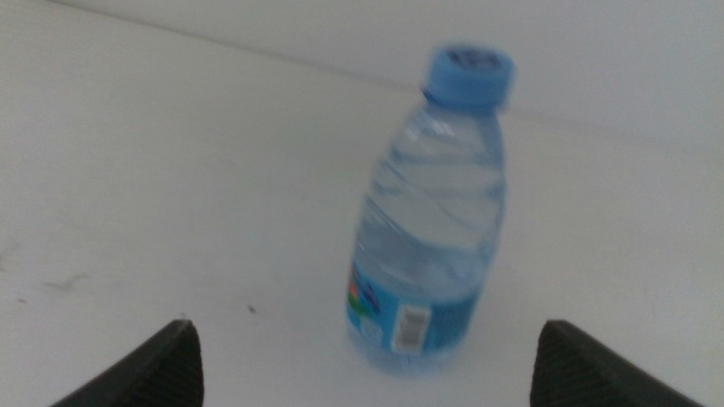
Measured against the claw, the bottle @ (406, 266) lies right.
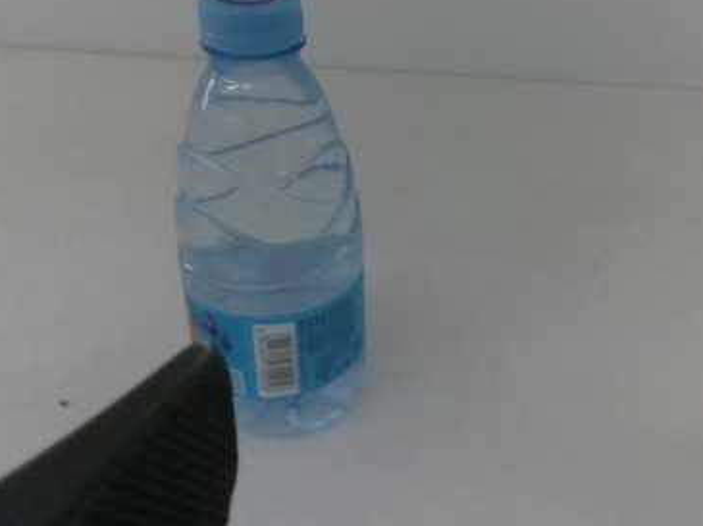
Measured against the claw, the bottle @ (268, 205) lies left.
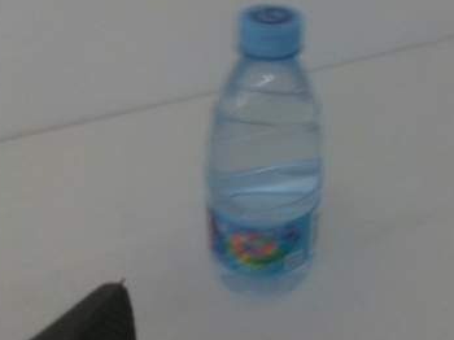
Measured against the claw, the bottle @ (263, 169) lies left.
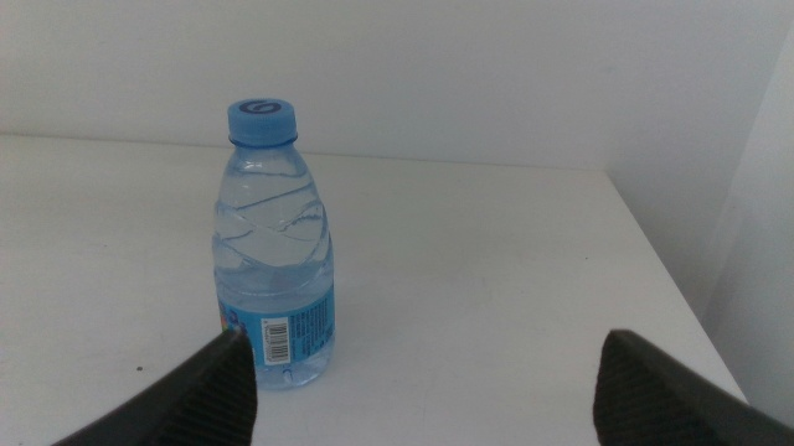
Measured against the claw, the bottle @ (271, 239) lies left.
